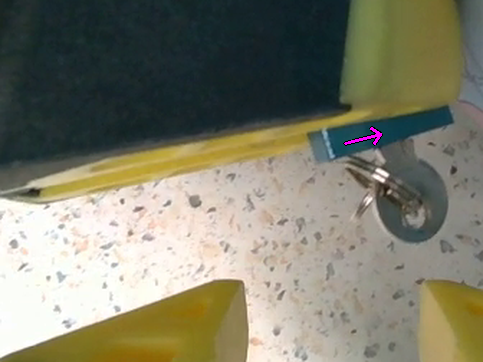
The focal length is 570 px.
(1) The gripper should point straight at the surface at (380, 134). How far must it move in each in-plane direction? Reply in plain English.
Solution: The move is 0.7 cm to the right and 3.0 cm up.
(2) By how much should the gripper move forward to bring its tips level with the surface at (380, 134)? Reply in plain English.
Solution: 0.5 cm along the approach axis.
